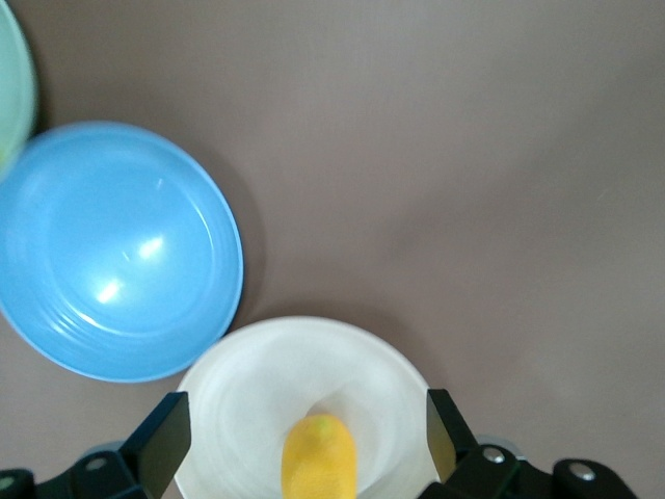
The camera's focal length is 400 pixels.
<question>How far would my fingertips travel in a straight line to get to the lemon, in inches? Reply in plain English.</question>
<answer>Distance from the fingertips to the lemon: 6.0 inches.</answer>
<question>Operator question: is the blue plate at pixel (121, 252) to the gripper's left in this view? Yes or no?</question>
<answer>yes</answer>
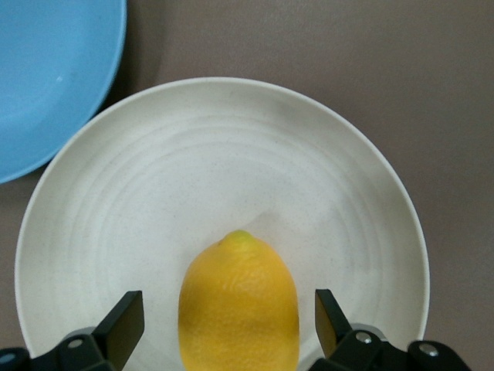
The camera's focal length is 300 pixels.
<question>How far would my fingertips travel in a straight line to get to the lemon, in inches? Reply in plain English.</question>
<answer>Distance from the fingertips to the lemon: 1.3 inches.</answer>
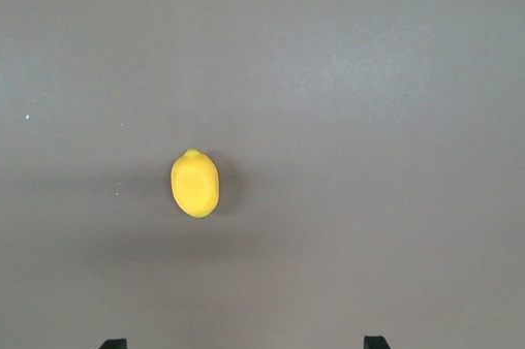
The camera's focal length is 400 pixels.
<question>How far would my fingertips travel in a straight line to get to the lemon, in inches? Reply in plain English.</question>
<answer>Distance from the fingertips to the lemon: 14.6 inches.</answer>
